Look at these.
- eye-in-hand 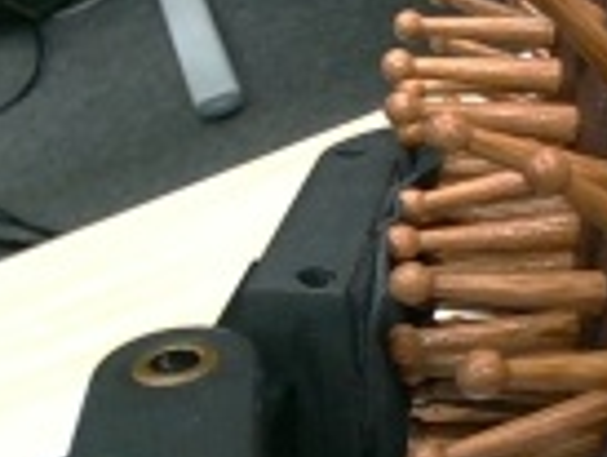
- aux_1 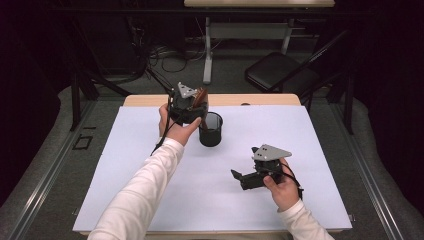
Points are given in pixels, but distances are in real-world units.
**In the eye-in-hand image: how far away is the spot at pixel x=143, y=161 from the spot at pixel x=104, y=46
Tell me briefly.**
That's roughly 0.29 meters.

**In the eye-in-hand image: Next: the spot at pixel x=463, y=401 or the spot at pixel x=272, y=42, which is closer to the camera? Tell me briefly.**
I'd say the spot at pixel x=463, y=401.

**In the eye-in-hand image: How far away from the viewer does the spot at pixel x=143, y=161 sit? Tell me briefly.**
Close to 1.40 meters.

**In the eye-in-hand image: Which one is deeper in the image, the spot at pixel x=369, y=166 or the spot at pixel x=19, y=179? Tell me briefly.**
The spot at pixel x=19, y=179, by depth.

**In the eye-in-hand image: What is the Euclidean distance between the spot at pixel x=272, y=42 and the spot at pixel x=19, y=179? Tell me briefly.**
It's about 0.40 meters.

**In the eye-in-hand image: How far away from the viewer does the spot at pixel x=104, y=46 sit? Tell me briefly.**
That's 1.60 meters.

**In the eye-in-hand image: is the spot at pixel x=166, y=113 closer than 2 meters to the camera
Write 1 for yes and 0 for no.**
1

